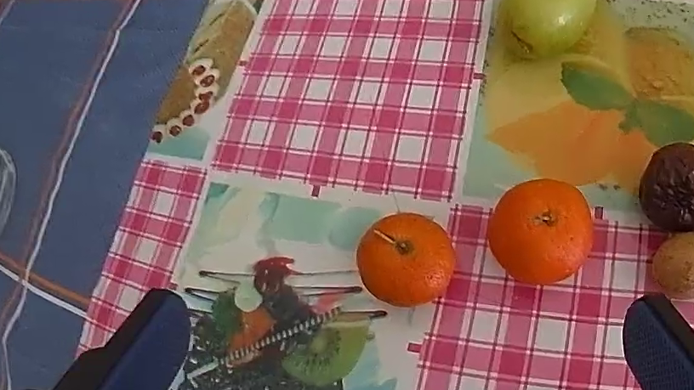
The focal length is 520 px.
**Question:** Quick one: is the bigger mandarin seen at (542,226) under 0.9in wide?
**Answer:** Nope

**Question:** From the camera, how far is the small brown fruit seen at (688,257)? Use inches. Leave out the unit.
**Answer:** 6.4

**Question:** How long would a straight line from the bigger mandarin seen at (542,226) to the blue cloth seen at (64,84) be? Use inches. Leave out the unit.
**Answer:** 12.7

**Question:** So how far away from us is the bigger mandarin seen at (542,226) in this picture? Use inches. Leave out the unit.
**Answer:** 6.8

